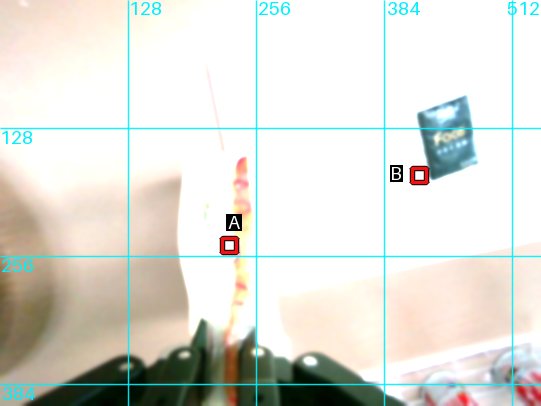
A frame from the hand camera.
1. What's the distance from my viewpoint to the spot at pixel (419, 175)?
Approximately 35.0 cm.
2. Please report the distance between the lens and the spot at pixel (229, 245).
14.3 cm or so.
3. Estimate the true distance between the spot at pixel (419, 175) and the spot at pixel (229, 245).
Straight line: 27.6 cm.
